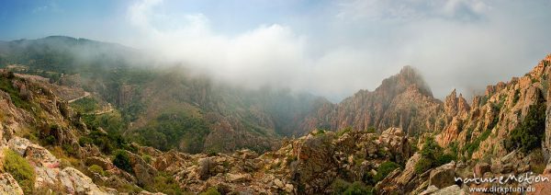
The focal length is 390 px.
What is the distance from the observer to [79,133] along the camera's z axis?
68562 mm

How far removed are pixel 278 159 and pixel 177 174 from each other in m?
19.5

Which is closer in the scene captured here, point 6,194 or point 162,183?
point 6,194

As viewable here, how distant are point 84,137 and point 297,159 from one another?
36.8 m

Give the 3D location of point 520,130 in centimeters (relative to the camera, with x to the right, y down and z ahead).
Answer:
(3327, 443, 5344)

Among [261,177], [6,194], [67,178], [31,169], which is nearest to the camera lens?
[6,194]

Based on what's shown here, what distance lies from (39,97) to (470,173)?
223 feet

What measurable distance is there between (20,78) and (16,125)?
38.6m

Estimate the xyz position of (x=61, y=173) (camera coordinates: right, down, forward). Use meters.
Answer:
(-14.61, 5.16, 26.78)

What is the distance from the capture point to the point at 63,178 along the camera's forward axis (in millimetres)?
26406

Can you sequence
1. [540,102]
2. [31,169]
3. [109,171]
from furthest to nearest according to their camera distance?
1. [540,102]
2. [109,171]
3. [31,169]

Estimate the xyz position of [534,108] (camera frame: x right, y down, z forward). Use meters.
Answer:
(35.68, 1.58, 54.25)

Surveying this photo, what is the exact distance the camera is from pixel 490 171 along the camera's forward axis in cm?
3266

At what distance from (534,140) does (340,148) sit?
121ft

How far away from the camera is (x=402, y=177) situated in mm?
59219

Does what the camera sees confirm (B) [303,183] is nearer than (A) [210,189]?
No

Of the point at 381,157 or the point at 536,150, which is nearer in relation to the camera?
the point at 536,150

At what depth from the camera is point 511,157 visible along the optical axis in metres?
46.2

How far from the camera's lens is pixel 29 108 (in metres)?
59.4

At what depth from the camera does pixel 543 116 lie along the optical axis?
50.7 meters

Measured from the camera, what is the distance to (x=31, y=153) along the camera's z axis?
90.6ft

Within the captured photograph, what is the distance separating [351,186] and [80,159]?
135 ft

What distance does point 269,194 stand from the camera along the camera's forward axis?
61.1 metres
